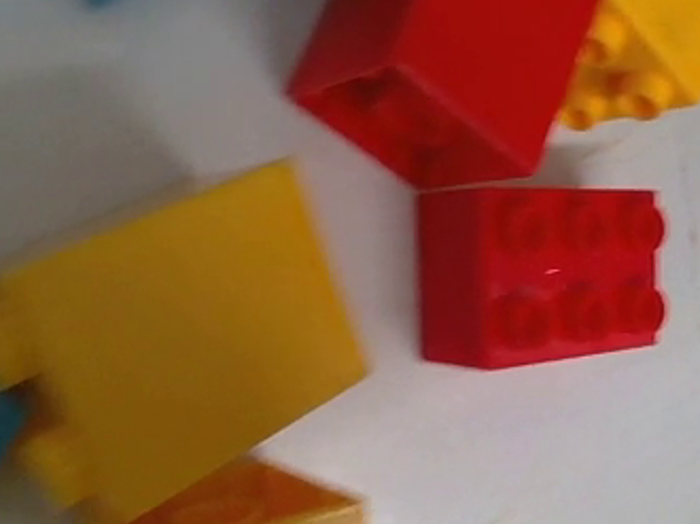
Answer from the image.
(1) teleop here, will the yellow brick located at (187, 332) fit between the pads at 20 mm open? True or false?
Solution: false
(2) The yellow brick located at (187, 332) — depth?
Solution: 99 mm
